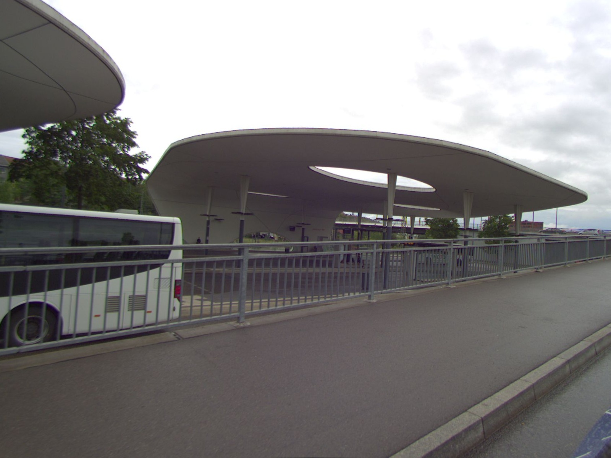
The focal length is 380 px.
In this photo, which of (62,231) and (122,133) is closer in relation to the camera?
(62,231)

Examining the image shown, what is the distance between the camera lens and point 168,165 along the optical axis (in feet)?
96.2

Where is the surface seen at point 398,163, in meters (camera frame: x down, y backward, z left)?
(-3.45, -20.45, -5.09)

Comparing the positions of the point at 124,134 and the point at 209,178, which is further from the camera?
the point at 209,178

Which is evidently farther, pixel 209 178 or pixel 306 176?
pixel 209 178

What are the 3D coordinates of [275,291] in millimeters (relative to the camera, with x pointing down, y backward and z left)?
(2902, -18455, 1412)

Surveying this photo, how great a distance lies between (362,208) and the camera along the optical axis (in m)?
49.8

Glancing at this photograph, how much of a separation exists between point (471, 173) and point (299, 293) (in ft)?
42.2

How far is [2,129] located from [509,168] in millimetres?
28578

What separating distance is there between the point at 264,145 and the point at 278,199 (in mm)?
30261

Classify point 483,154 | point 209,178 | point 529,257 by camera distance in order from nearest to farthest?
point 529,257 < point 483,154 < point 209,178

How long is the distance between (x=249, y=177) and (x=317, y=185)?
259 inches

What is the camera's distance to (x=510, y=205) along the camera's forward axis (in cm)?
3702

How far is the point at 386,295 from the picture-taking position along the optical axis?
19.4m

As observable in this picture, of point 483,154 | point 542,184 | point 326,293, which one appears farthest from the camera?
point 542,184

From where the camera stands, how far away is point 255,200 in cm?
5139

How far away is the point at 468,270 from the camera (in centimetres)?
838

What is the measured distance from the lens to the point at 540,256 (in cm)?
1118

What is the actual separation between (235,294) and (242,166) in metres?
9.97

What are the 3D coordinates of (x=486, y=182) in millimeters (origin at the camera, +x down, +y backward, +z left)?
(-2966, -24783, -11985)

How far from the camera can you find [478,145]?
19.4 meters

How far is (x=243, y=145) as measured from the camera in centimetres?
2032

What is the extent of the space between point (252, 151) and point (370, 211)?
39294mm
